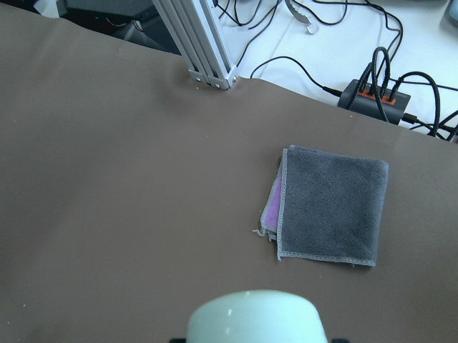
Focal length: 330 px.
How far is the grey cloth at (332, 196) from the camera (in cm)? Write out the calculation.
True size ≈ 12.4 cm
Edge pixels: (328, 261), (336, 155)
Size in pixels = √((336 − 328)² + (261 − 155)²) = 106 px
Depth = focal length × true size / size in pixels = 330 × 12.4 / 106 = 38.6 cm
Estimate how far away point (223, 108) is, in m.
0.47
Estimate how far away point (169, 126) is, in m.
0.48
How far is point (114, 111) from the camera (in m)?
0.52
